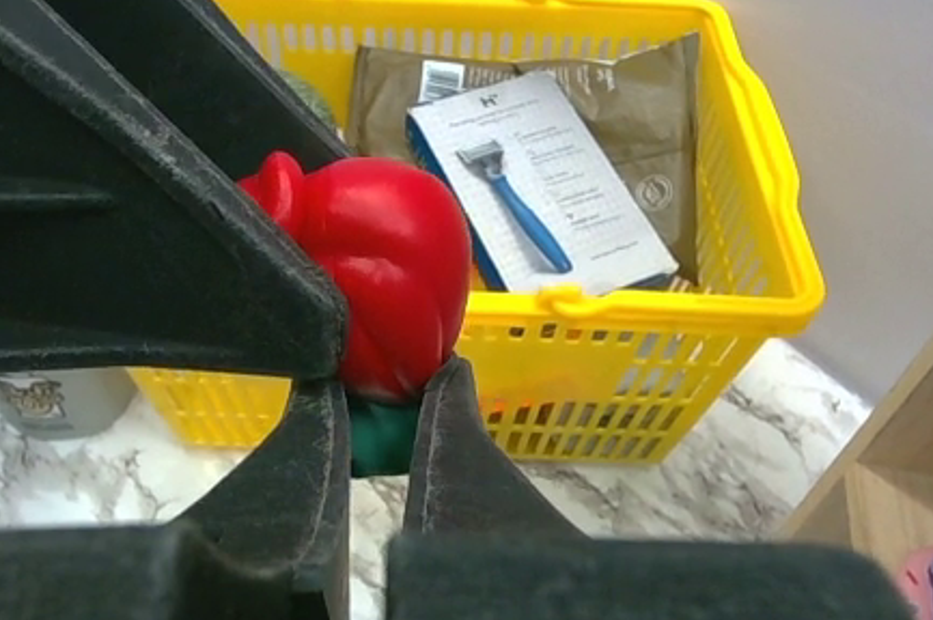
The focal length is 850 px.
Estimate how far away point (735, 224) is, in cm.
56.8
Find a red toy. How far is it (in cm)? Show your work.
Pixel: (386, 229)
Edges: (333, 164), (439, 366)
Span in the image = √((439 - 333)² + (366 - 164)²) = 228 px
Actual span ≈ 3.4 cm
Depth = focal length · actual span / span in the image = 850 · 3.4 / 228 = 12.7 cm
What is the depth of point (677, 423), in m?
0.594
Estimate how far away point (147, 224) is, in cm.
10.9
